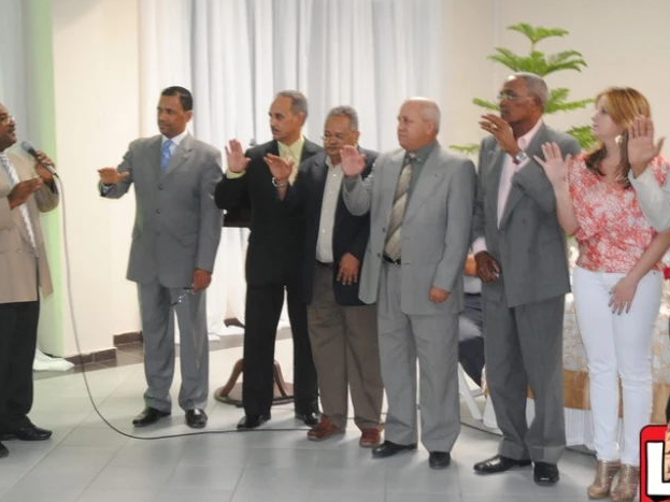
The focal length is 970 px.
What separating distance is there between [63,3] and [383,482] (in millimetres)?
3659

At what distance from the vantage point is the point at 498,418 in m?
4.04

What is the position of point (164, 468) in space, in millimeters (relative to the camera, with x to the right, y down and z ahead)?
(-730, 928, 4170)

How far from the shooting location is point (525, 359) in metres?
3.85

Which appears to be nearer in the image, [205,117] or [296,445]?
[296,445]

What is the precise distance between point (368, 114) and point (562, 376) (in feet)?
13.3

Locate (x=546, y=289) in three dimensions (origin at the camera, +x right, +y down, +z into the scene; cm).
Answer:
(81, 15, 372)

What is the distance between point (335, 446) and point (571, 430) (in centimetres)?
106

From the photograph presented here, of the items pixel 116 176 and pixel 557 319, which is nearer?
pixel 557 319

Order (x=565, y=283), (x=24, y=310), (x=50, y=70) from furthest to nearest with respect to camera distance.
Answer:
(x=50, y=70), (x=24, y=310), (x=565, y=283)

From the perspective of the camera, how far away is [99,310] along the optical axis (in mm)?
6336

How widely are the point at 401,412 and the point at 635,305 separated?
1.19 meters

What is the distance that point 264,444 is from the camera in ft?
14.8

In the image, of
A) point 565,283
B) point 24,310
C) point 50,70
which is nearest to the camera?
point 565,283

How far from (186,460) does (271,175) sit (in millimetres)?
1339

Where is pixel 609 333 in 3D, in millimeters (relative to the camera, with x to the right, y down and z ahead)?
(1015, 307, 3601)

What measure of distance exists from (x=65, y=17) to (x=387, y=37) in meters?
2.85

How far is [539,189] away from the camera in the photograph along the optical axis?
364 cm

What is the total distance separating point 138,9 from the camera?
665 centimetres

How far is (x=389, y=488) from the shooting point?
389cm

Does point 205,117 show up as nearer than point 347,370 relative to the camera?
No

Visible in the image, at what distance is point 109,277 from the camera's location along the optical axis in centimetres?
636

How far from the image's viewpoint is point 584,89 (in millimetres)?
7790
